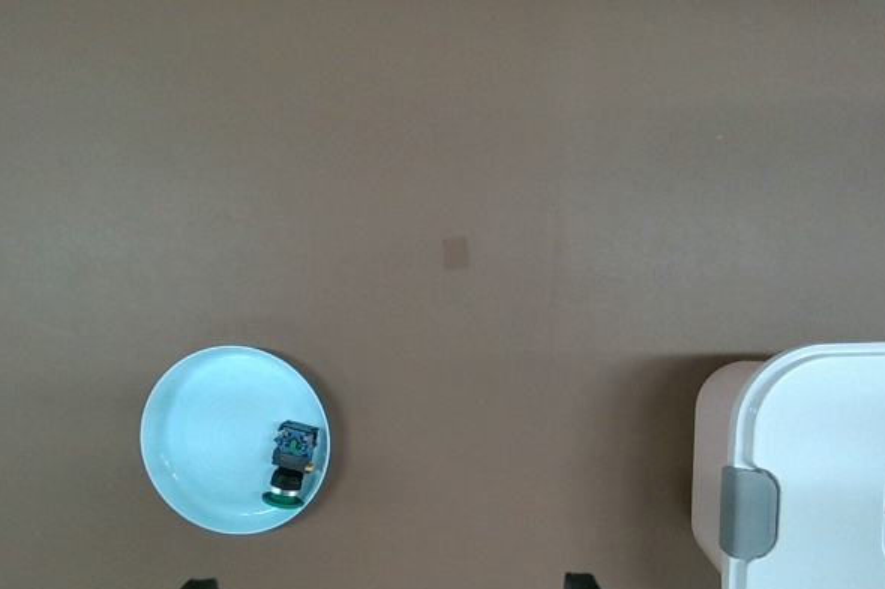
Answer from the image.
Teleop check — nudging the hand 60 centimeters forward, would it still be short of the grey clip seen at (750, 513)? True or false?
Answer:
False
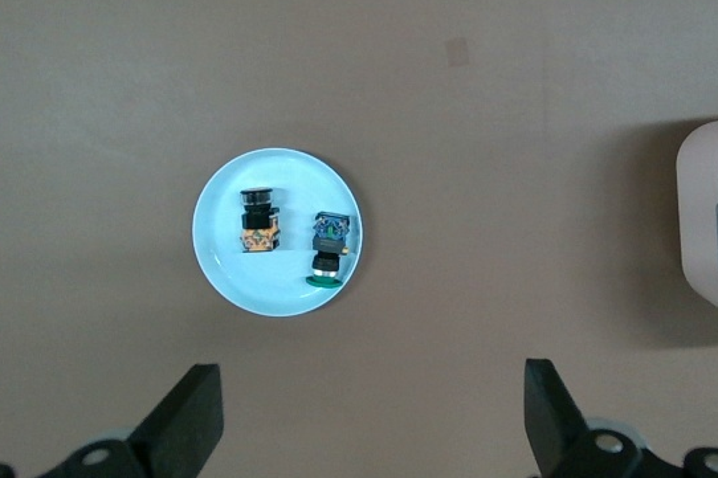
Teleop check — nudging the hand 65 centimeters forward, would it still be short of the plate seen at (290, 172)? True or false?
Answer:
False
